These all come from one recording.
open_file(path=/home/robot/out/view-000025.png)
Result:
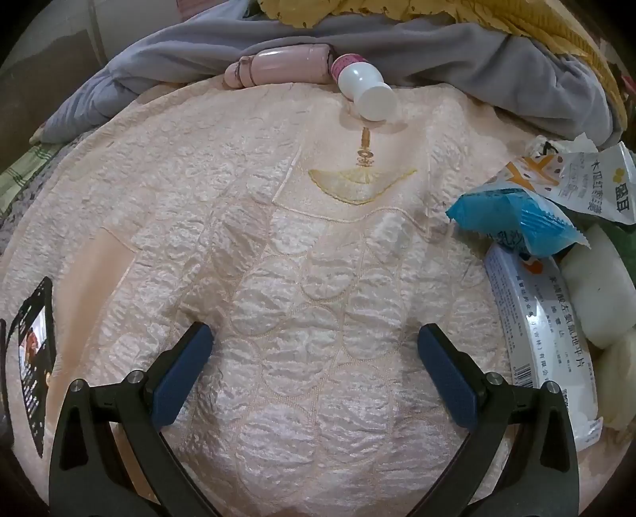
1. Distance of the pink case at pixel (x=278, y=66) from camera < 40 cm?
Yes.
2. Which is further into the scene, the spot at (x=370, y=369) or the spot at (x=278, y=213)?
spot at (x=278, y=213)
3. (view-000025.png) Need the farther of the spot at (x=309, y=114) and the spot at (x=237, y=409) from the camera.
spot at (x=309, y=114)
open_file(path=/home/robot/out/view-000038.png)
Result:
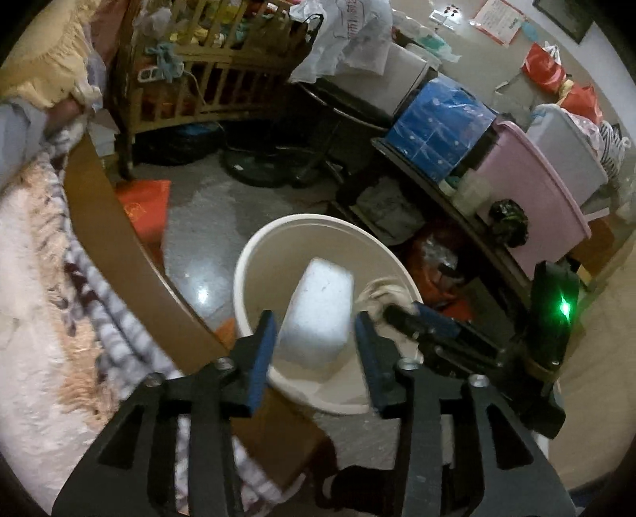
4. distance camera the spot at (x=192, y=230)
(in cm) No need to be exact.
78
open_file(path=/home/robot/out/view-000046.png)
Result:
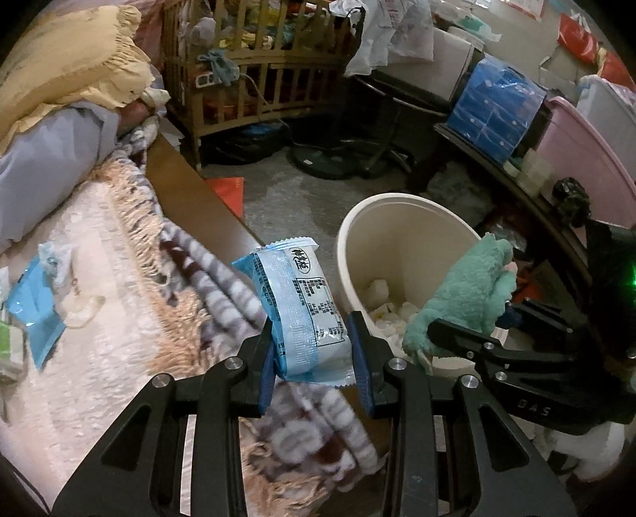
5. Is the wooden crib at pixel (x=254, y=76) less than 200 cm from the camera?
Yes.
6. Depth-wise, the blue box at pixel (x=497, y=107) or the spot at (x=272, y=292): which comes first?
spot at (x=272, y=292)
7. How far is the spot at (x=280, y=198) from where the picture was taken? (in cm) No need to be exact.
96
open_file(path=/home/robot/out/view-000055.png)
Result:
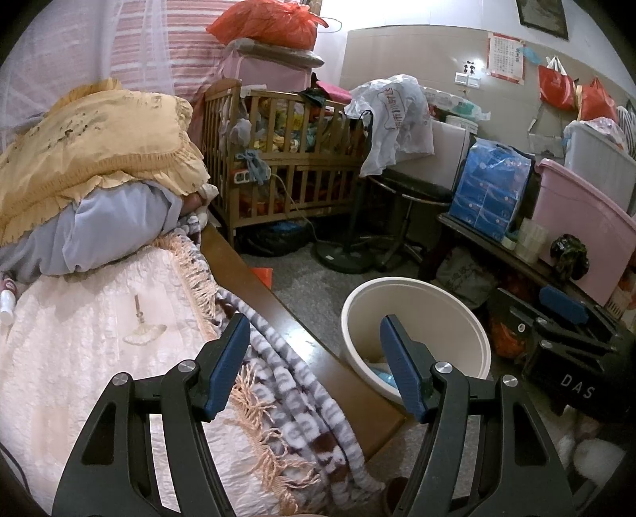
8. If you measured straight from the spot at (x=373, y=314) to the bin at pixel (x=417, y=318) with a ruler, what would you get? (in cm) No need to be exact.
11
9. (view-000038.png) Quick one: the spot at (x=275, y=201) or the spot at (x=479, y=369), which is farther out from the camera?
spot at (x=275, y=201)
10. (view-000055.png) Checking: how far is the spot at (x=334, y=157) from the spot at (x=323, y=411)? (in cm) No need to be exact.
122
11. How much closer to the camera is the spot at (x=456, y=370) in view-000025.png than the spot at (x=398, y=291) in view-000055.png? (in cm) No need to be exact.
39
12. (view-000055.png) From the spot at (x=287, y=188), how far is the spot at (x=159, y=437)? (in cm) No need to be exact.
112
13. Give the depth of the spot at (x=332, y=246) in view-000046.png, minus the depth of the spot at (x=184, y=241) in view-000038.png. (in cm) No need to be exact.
12
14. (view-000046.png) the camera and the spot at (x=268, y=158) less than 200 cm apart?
Yes.
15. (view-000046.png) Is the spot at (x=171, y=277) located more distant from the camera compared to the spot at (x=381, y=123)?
No.
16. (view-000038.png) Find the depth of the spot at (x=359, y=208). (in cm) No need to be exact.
102
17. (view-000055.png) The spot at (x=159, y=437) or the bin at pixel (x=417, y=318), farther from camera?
bin at pixel (x=417, y=318)
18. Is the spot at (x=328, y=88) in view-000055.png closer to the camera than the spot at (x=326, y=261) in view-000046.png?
No.
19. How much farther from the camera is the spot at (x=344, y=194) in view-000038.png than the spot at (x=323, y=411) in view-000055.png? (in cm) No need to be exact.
82
